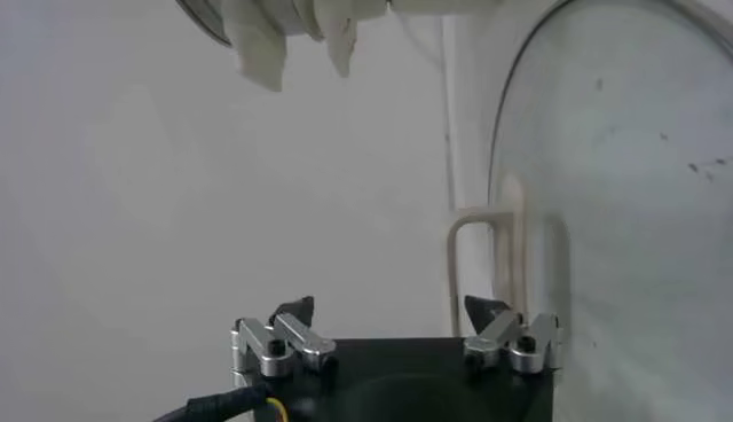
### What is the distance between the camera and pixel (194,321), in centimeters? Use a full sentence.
Pixel (194,321) sits 62.8 cm from the camera.

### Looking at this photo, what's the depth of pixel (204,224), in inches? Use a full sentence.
The range from the camera to pixel (204,224) is 23.9 in.

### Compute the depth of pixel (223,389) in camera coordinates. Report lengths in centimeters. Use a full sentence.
The camera sees pixel (223,389) at a depth of 64.1 cm.

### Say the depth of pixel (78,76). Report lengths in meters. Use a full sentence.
Pixel (78,76) is at a depth of 0.567 m.

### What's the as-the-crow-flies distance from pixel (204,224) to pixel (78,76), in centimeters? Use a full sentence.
In the real scene, pixel (204,224) and pixel (78,76) are separated by 28.9 cm, point to point.

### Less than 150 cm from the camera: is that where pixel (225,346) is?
yes

